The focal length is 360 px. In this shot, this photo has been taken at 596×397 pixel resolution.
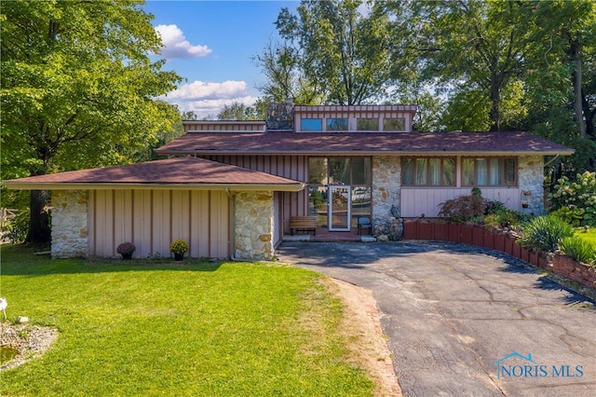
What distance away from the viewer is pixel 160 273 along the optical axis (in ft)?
28.4

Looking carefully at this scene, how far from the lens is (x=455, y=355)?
482 cm

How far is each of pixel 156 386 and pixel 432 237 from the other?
1244 cm

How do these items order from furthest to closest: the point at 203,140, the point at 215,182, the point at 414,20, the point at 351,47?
1. the point at 351,47
2. the point at 414,20
3. the point at 203,140
4. the point at 215,182

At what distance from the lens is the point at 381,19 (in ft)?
86.3

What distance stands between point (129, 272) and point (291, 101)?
14.1m

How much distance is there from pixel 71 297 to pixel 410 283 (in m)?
6.94

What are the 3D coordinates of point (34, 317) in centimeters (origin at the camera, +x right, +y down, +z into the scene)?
(-419, 189, 580)

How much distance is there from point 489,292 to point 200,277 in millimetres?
6233

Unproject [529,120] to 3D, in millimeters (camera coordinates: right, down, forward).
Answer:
(15150, -5091, 23875)

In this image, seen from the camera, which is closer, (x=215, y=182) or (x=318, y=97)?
(x=215, y=182)

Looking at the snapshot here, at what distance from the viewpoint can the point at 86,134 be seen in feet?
46.5

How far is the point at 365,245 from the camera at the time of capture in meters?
13.2

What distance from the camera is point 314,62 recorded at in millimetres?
29516

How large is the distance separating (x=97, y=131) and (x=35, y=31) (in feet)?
13.3

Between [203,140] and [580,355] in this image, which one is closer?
[580,355]

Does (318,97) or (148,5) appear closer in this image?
(148,5)

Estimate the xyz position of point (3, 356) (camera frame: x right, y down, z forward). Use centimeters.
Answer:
(-375, 201, 464)

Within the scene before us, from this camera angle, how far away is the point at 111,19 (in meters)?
14.8

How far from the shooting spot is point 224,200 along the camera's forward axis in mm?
10383

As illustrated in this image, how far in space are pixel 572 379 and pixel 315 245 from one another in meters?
9.22

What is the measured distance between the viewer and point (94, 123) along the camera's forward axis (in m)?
13.4

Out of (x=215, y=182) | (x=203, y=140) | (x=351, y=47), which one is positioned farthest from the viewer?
(x=351, y=47)
